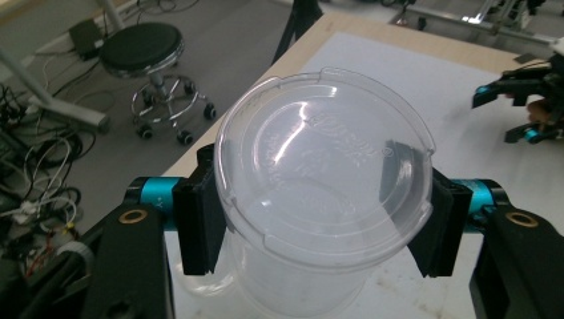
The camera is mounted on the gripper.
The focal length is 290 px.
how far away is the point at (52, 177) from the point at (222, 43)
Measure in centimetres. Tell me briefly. About 117.9 centimeters apart.
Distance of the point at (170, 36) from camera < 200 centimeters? yes
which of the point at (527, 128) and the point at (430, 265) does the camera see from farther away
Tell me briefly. The point at (527, 128).
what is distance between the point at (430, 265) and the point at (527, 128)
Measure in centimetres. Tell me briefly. roughly 41.2 centimeters
